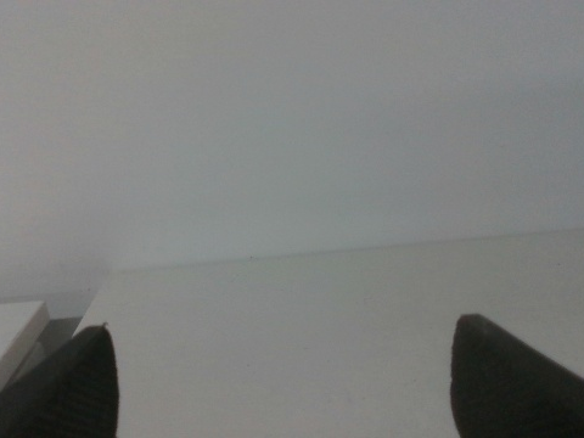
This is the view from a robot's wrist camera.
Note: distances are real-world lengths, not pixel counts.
The estimated distance from point (280, 333) to point (523, 85) is 0.370 m.
Of point (280, 333) and point (523, 85), the one with the larger depth is point (523, 85).
In the real scene, point (340, 363) and point (191, 315) are separated by 0.172 m, point to point.
Point (191, 315) is at a depth of 0.554 m.
